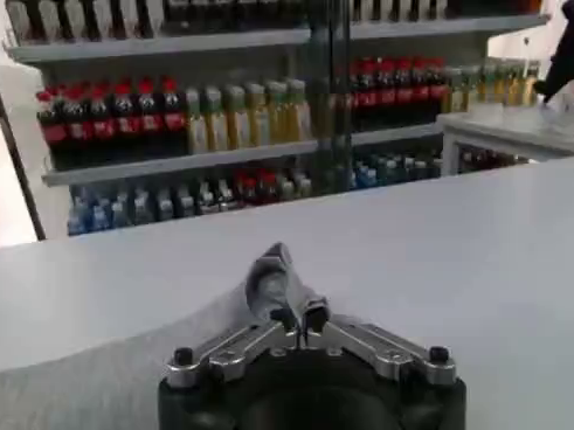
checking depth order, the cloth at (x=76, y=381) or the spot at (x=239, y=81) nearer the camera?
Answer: cloth at (x=76, y=381)
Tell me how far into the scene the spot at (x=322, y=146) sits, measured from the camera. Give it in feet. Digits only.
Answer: 4.4
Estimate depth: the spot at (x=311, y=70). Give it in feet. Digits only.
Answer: 4.4
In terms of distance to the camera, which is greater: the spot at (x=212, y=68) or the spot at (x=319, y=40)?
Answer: spot at (x=212, y=68)
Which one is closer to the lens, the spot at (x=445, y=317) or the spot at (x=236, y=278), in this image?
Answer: spot at (x=445, y=317)
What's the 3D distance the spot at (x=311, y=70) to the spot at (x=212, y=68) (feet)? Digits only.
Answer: 1.4
